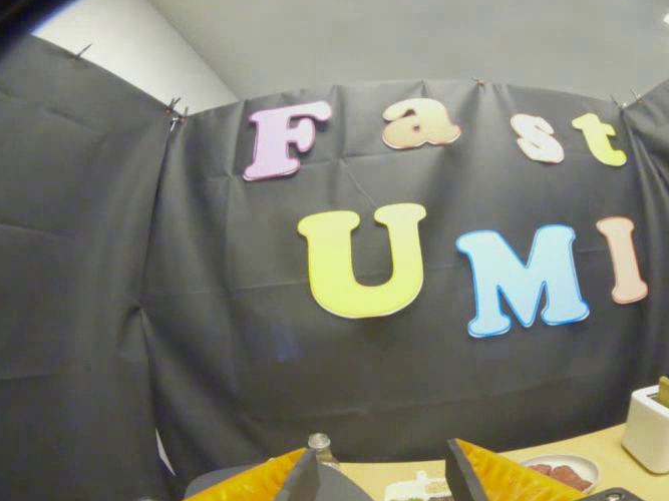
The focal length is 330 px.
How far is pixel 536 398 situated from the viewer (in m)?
0.64

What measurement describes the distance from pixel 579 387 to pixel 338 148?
1.10 metres

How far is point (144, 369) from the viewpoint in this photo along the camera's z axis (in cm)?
80.8

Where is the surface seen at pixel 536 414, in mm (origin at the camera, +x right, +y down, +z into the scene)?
(532, 492, 625)

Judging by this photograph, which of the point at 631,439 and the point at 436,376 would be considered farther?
the point at 436,376

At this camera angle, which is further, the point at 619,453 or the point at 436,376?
the point at 436,376

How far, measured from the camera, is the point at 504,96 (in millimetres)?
970

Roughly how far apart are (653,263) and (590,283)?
31.1 centimetres

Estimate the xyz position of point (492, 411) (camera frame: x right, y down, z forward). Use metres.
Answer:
(0.404, 0.472, 0.658)

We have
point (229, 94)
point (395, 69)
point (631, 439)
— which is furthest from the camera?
point (229, 94)

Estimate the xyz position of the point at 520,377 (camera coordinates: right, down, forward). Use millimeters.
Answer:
(479, 370, 670)

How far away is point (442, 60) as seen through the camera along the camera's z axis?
7.035 feet

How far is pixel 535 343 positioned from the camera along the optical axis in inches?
27.09

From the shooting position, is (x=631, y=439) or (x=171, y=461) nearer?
(x=631, y=439)

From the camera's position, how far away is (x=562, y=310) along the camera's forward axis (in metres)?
0.69

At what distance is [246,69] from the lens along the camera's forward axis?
2479 mm

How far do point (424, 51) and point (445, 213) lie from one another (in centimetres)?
219.7

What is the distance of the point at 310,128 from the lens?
3.398ft

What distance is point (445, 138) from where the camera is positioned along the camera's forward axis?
93.3 centimetres

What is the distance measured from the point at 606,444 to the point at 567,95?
56.11 inches

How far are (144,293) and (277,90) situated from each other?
272.4 centimetres

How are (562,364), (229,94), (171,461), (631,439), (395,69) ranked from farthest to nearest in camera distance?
1. (229,94)
2. (395,69)
3. (171,461)
4. (562,364)
5. (631,439)

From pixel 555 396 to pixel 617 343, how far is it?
0.27 m
